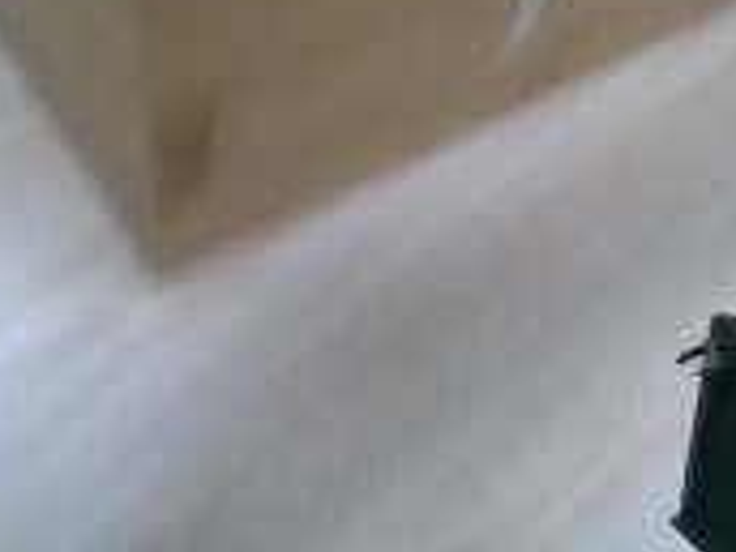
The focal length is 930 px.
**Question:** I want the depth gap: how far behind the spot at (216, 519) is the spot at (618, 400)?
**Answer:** It's 20 mm farther away.

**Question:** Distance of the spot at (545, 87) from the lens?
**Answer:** Its depth is about 176 mm.

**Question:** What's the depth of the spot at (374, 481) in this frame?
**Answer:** The spot at (374, 481) sits about 134 mm away.

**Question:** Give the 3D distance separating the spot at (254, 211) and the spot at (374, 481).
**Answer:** About 46 mm, straight-line.

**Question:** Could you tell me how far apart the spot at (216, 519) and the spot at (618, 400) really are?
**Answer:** roughly 64 mm

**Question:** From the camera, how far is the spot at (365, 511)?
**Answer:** The depth is 132 mm.

